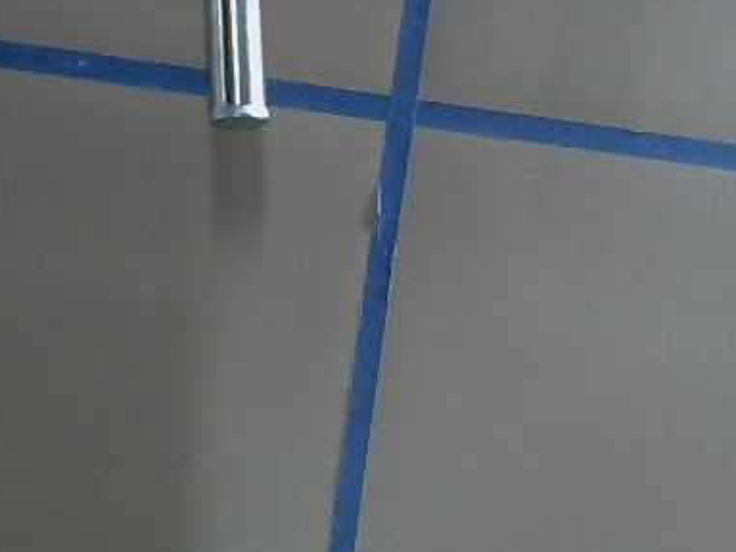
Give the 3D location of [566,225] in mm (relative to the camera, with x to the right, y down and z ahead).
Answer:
(75, -19, 334)

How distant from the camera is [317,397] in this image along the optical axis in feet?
1.093

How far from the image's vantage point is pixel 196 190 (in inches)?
12.81

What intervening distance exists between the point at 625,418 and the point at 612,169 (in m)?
0.095

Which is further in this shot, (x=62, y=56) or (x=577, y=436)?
(x=577, y=436)

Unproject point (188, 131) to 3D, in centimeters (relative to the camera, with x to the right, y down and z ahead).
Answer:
(-6.6, -5.3, 32.4)

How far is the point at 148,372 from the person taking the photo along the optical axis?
329mm

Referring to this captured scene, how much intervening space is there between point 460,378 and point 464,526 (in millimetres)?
56

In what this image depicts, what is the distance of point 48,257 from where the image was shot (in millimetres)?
324

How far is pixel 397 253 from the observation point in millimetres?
331

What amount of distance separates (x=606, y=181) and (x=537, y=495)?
122mm

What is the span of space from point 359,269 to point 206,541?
0.116 meters

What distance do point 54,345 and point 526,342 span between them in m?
0.175

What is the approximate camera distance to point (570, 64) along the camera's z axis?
1.081 feet

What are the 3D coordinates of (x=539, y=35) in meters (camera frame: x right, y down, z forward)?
(0.064, -0.090, 0.328)

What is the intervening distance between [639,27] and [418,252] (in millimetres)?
119

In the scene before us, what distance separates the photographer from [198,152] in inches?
12.78

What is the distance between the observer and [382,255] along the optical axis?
0.331m

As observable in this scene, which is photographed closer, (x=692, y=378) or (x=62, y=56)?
(x=62, y=56)

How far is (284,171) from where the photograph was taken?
327mm
